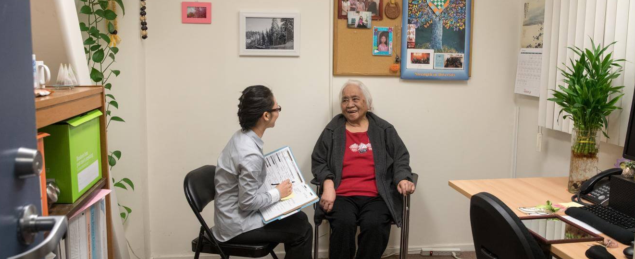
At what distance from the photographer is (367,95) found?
331cm

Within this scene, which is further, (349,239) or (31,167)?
(349,239)

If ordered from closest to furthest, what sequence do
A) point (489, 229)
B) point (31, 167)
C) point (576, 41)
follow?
point (31, 167) → point (489, 229) → point (576, 41)

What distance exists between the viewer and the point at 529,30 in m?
3.39

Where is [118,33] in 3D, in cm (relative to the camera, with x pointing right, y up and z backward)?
(-115, 56, -304)

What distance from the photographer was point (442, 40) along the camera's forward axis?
3481 millimetres

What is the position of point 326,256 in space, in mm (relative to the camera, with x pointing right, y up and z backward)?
(63, -878, -3638)

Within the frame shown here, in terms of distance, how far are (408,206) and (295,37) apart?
1.26m

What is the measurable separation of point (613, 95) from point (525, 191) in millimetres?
627

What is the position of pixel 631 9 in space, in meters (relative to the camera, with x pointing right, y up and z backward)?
(1.44, 0.55, -2.41)

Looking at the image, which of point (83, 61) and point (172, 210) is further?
point (172, 210)

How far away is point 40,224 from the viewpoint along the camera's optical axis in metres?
0.92

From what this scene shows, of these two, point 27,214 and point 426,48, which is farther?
point 426,48

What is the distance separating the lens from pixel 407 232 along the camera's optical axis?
3.03 m

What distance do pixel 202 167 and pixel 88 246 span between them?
0.99m

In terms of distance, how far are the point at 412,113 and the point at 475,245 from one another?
167cm

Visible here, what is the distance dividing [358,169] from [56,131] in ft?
6.36

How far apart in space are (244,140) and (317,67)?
109cm

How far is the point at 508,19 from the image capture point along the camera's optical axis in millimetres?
3526

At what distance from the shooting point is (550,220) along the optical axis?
6.70ft

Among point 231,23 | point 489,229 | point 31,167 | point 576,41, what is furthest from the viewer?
point 231,23

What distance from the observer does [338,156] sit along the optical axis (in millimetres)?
3169

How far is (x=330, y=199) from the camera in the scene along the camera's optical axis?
2951 millimetres
